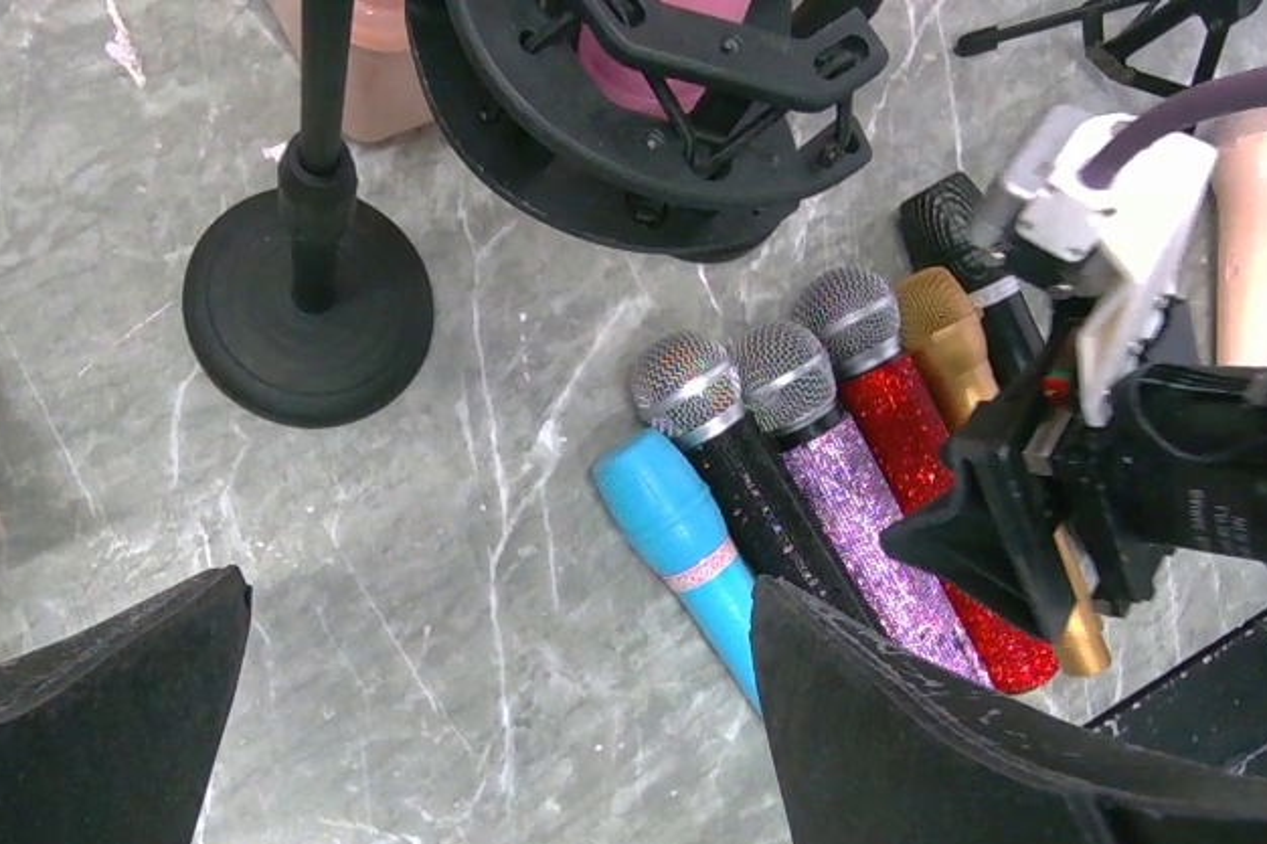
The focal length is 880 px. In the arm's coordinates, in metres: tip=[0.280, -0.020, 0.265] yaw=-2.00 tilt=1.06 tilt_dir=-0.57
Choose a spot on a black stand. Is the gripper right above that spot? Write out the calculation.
Black stand: at (304, 282)
Where the gripper would land: (380, 615)
Offset right in the picture: about -0.040 m
Offset up in the picture: about 0.130 m
Picture right, in the arm's axes = (cos(yaw), sin(yaw)) = (cos(-2.00), sin(-2.00)) = (-0.416, -0.909)
Picture up, in the arm's axes = (-sin(yaw), cos(yaw)) = (0.909, -0.416)
Move = offset right * picture right + offset up * picture up = -0.040 * (-0.416, -0.909) + 0.130 * (0.909, -0.416) = (0.135, -0.018) m
Target = tip + move = (0.280, -0.020) + (0.135, -0.018) = (0.415, -0.038) m
Distance to move = sqrt(0.135^2 + (-0.018)^2) = 0.136 m
Lined up (within 0.02 m)? 0.136 >= 0.02, so no
